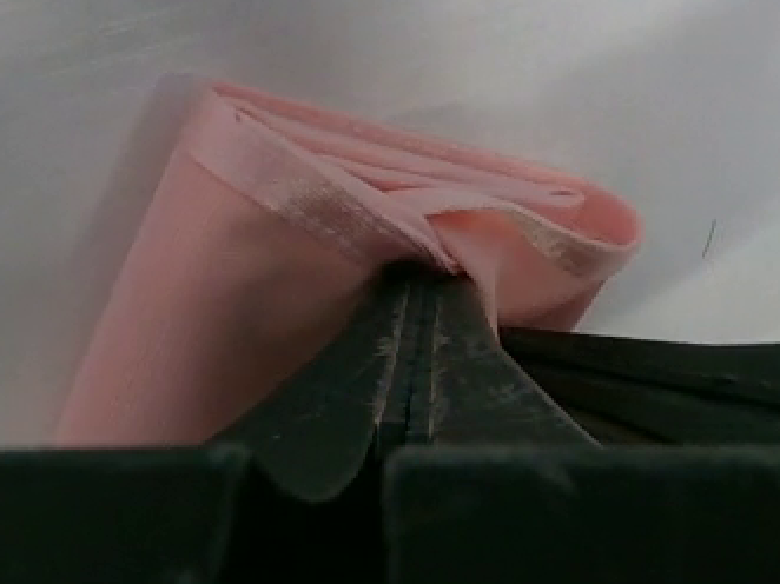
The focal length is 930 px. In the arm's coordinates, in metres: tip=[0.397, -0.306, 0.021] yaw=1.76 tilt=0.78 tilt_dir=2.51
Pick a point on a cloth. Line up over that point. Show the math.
Cloth: pixel (286, 201)
Spot straight below the gripper: (403, 263)
Gap right in the image ≈ -0.024 m
Gap up in the image ≈ 0.021 m
Image right, in the arm's axes = (cos(yaw), sin(yaw)) = (cos(1.76), sin(1.76)) = (-0.188, 0.982)
Image up, in the arm's axes = (-sin(yaw), cos(yaw)) = (-0.982, -0.188)
Move = gap right * image right + gap up * image up = -0.024 * (-0.188, 0.982) + 0.021 * (-0.982, -0.188) = (-0.016, -0.028) m
Goal = tip + move = (0.397, -0.306) + (-0.016, -0.028) = (0.381, -0.334) m
Distance to move = sqrt((-0.016)^2 + (-0.028)^2) = 0.032 m
Lined up before the move (within 0.02 m)? 0.032 >= 0.02, so no
